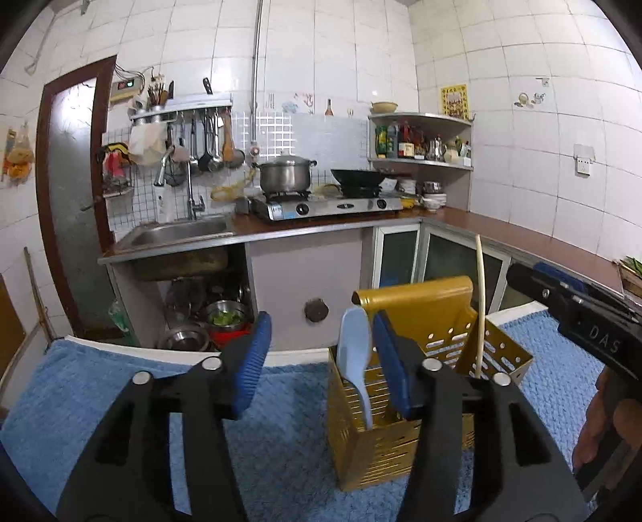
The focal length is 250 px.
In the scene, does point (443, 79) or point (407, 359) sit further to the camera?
point (443, 79)

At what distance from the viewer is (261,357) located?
3.72 inches

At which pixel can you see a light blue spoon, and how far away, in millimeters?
[355,355], 151 millimeters

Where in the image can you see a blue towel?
(100,394)

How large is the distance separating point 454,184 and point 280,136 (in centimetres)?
123.5

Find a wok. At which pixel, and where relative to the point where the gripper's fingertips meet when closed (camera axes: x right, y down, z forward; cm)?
(357, 177), offset (19.1, -44.0, 108.9)

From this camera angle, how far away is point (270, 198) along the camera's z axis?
1099mm

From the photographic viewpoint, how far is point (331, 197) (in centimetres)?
117.4

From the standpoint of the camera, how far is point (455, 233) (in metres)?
1.04

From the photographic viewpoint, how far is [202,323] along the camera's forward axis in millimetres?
1090

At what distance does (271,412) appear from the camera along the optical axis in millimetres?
230

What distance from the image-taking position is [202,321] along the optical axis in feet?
3.54

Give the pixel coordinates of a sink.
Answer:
(181, 233)

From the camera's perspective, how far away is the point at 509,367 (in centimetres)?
14.7

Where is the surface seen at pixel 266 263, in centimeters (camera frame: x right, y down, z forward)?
(-21.9, 2.8, 98.2)

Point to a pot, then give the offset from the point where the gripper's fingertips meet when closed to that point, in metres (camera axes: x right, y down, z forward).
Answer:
[286,176], offset (-0.153, -0.392, 0.929)

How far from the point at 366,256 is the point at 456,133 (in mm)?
1144

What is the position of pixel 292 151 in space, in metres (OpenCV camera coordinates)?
(-0.169, -0.636, 1.402)

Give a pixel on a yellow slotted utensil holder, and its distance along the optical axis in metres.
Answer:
(381,451), 0.113 metres

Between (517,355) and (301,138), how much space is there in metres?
1.52

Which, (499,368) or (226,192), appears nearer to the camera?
(499,368)

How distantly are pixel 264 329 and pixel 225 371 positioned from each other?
0.03 metres

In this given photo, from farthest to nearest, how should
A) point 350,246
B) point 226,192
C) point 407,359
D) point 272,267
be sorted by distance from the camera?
point 226,192, point 350,246, point 272,267, point 407,359
